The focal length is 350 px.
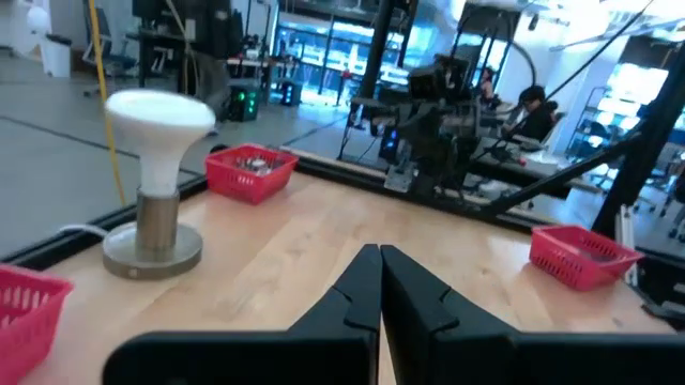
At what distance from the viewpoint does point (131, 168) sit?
2780mm

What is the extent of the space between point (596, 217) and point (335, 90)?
413.8cm

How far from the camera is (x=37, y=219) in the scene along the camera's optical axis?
1.840 meters

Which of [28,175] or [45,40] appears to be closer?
[28,175]

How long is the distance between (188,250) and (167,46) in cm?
461.1

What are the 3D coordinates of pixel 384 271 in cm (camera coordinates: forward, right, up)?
(8.6, 1.0, -1.9)

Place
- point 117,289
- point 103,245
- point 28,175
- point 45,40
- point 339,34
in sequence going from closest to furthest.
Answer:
point 117,289
point 103,245
point 28,175
point 339,34
point 45,40

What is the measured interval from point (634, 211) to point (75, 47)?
633.1cm

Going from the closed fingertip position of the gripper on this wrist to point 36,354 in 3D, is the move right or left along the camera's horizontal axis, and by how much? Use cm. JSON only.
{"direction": "left", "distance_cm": 22.2}

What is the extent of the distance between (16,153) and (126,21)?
231.7cm

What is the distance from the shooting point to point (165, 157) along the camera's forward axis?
33.2cm

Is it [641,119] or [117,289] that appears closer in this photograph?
[117,289]

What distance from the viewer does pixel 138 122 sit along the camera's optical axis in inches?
11.55

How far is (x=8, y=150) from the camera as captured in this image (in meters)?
2.560

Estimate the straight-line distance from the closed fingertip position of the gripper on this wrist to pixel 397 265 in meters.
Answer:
0.021

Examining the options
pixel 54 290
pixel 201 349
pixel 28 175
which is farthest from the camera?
pixel 28 175

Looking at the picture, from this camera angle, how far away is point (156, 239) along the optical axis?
363mm

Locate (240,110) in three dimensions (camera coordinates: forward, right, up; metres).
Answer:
(4.425, -1.344, 1.096)

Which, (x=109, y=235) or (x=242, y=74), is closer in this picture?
(x=109, y=235)

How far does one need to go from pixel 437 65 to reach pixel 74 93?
538.1 cm

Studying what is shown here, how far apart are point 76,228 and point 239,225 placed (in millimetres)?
186

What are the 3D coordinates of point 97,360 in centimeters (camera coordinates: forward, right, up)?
(25.5, -18.4, -12.3)

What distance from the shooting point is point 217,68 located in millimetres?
4081

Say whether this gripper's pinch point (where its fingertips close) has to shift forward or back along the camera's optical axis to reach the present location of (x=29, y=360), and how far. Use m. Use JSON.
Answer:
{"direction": "forward", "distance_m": 0.123}

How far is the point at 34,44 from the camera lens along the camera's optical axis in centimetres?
473.5

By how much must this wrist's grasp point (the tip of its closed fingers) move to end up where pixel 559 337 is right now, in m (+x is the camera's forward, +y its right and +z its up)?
(-0.074, 0.012, 0.004)

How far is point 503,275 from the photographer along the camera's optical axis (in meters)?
0.520
